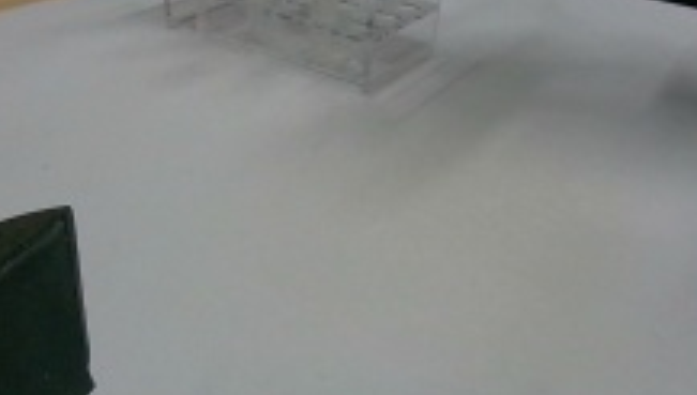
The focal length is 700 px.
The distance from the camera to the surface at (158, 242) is 27 cm.
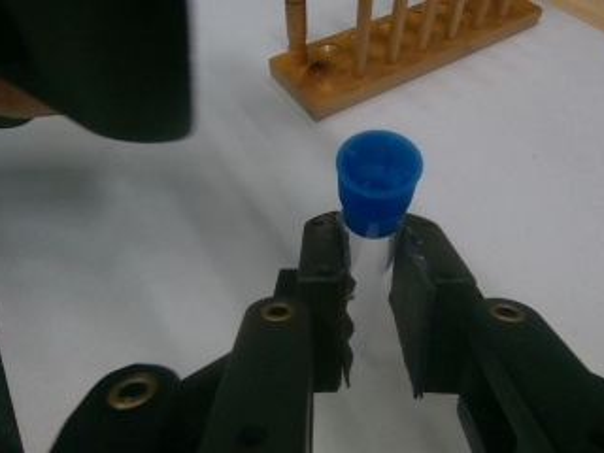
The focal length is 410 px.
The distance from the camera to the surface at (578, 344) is 20 cm.
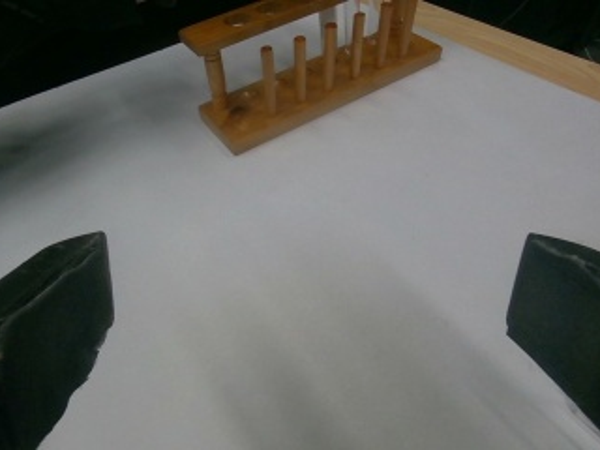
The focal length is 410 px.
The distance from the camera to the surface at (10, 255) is 28 cm.
